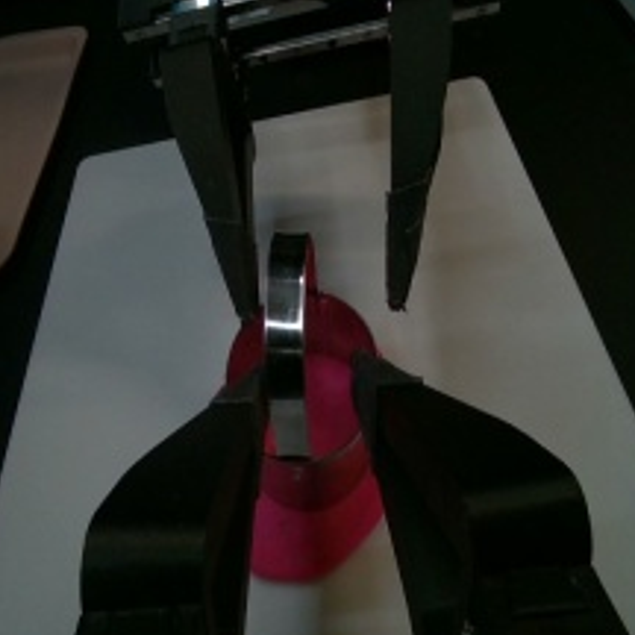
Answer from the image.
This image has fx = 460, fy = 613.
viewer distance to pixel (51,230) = 25.7 cm.
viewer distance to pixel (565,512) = 7.4 cm.
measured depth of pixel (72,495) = 18.3 cm.
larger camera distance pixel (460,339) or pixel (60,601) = Pixel (460,339).
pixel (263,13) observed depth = 15.4 cm.
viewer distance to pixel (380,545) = 16.3 cm.
